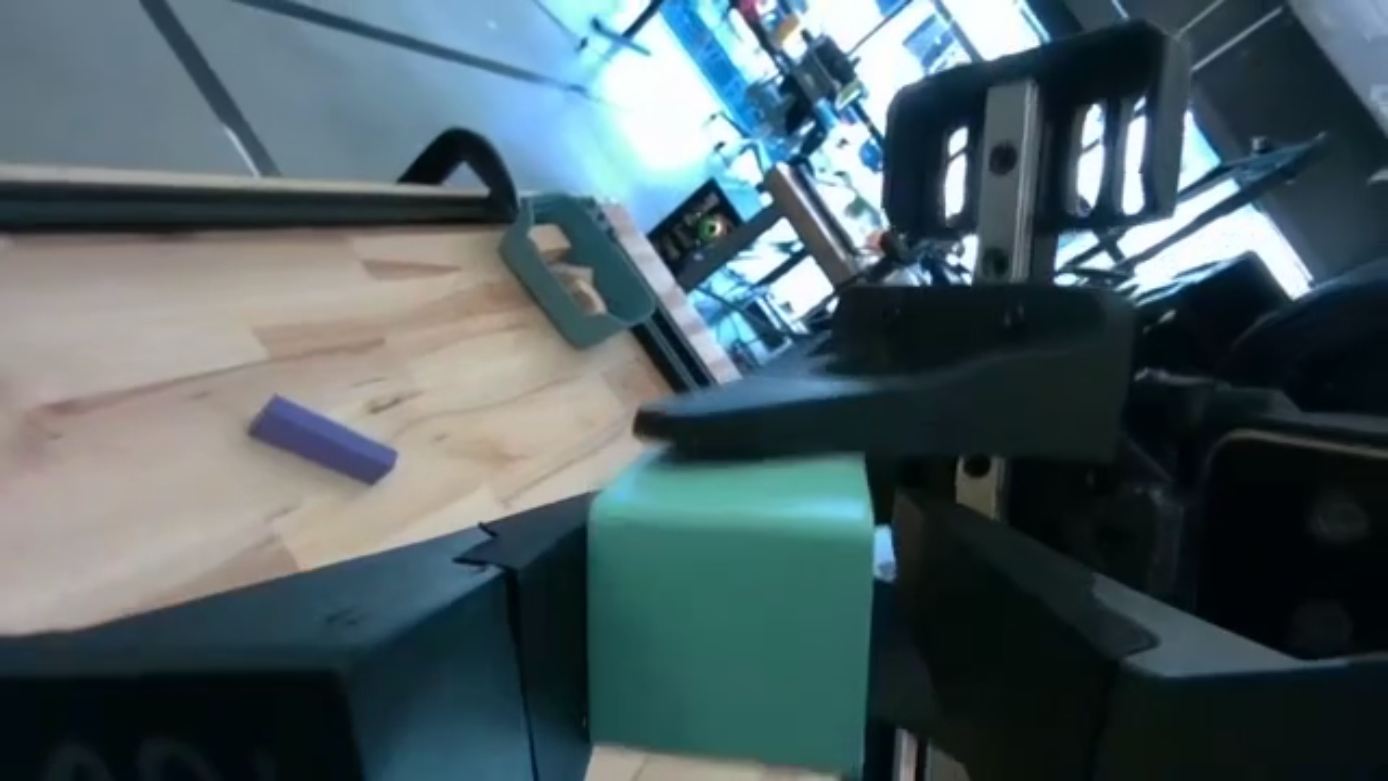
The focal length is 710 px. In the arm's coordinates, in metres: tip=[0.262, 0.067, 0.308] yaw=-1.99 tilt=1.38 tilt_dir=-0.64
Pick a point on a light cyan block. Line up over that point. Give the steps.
Light cyan block: at (727, 619)
Spot straight below the gripper: (766, 520)
Offset right in the picture: about -0.012 m
Offset up in the picture: about -0.026 m
Picture right, in the arm's axes = (cos(yaw), sin(yaw)) = (cos(-1.99), sin(-1.99)) = (-0.407, -0.913)
Picture up, in the arm's axes = (-sin(yaw), cos(yaw)) = (0.913, -0.407)
Move = offset right * picture right + offset up * picture up = -0.012 * (-0.407, -0.913) + (-0.026) * (0.913, -0.407) = (-0.019, 0.022) m
Goal = tip + move = (0.262, 0.067) + (-0.019, 0.022) = (0.243, 0.089) m
Length of the move = sqrt((-0.019)^2 + 0.022^2) = 0.029 m
Lined up already (within 0.02 m)? 0.029 >= 0.02, so no
